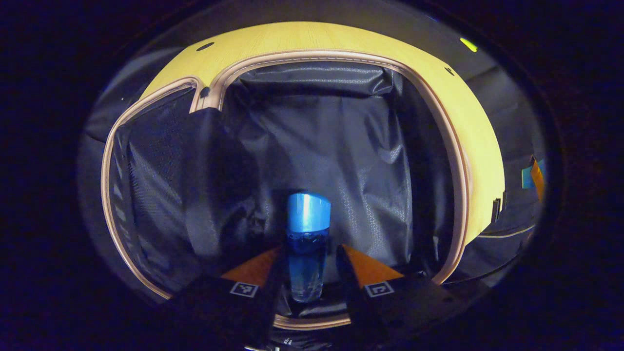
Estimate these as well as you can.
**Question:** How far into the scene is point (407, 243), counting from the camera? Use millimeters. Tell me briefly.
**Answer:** Close to 162 mm.

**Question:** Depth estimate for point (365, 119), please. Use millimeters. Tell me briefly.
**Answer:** Roughly 172 mm.

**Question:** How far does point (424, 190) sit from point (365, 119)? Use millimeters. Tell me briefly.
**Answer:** 118 mm

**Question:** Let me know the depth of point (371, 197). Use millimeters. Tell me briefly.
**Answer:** Depth: 166 mm.

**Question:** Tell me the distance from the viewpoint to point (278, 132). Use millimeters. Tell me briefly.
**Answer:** Depth: 166 mm.

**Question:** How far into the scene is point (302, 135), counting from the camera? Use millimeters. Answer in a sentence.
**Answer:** The depth is 165 mm.

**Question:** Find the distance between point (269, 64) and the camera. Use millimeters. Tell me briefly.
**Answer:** Roughly 120 mm from the viewpoint.

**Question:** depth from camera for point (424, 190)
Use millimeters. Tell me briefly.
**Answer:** About 148 mm from the camera.

